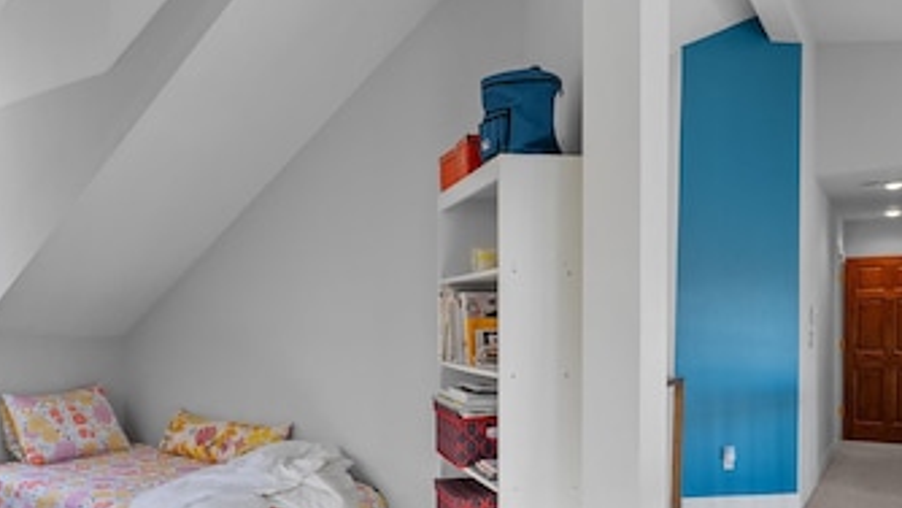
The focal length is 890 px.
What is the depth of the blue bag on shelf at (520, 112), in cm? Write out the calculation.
Edge pixels: (520, 68), (520, 154)
Real span ~ 26.5 cm
Span in pixels = 154 - 68 = 86 px
Distance = focal length * real span / span in pixels = 890 * 26.5 / 86 = 274.2 cm
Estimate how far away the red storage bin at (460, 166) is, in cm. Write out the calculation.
Edge pixels: (476, 133), (441, 191)
Real span ~ 23.5 cm
Span in pixels = sqrt((476 - 441)**2 + (191 - 133)**2) = 68 px
Distance = focal length * real span / span in pixels = 890 * 23.5 / 68 = 307.6 cm
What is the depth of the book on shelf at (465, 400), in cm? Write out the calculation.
Edge pixels: (434, 398), (497, 398)
Real span ~ 21.7 cm
Span in pixels = 497 - 434 = 63 px
Distance = focal length * real span / span in pixels = 890 * 21.7 / 63 = 306.6 cm
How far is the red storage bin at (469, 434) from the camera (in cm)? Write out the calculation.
Edge pixels: (459, 409), (459, 467)
Real span ~ 19.7 cm
Span in pixels = 467 - 409 = 58 px
Distance = focal length * real span / span in pixels = 890 * 19.7 / 58 = 302.3 cm
